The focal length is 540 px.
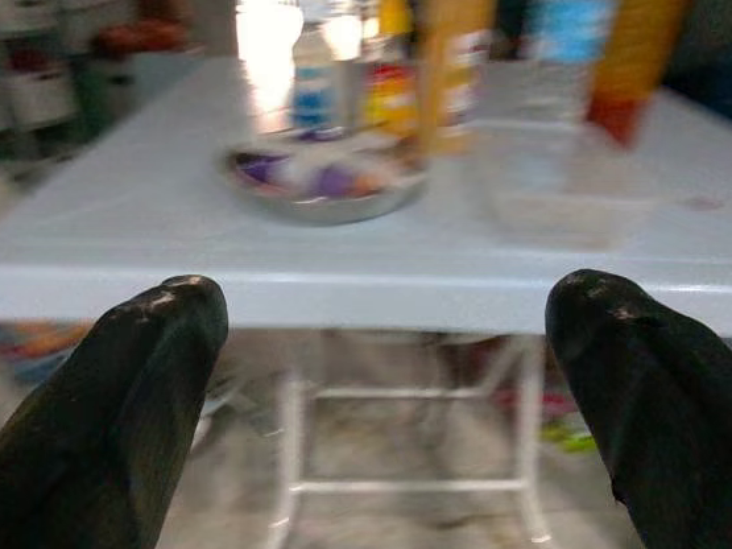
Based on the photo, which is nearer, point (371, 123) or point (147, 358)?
point (147, 358)

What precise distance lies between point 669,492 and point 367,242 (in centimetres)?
32.6

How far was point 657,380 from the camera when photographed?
7.0 cm

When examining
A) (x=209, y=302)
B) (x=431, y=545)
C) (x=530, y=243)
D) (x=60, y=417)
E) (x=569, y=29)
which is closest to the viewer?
(x=60, y=417)

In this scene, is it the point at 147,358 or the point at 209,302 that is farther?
the point at 209,302

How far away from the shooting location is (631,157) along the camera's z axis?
573 millimetres

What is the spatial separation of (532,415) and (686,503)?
33.88 inches

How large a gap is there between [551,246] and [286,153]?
223mm

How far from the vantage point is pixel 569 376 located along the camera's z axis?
0.10 metres

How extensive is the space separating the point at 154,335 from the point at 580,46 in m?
0.56

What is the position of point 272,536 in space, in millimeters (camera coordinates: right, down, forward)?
(-148, 416, 845)

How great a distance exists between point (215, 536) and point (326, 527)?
192 millimetres

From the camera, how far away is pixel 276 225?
1.327 ft

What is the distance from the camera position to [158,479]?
0.07m

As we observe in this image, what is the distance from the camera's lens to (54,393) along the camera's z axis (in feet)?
0.21

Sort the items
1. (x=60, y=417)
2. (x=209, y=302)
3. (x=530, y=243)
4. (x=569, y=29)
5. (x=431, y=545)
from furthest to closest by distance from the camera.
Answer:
(x=431, y=545)
(x=569, y=29)
(x=530, y=243)
(x=209, y=302)
(x=60, y=417)

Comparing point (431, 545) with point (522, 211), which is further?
point (431, 545)

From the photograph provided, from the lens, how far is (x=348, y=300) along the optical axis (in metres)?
0.37

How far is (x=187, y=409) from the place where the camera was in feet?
0.28

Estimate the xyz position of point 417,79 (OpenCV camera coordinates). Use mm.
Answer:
(52, -195, 539)

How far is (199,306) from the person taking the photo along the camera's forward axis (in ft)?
0.29

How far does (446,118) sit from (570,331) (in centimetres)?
48.4

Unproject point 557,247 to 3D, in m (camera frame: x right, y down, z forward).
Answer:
(0.138, -0.019, 0.388)
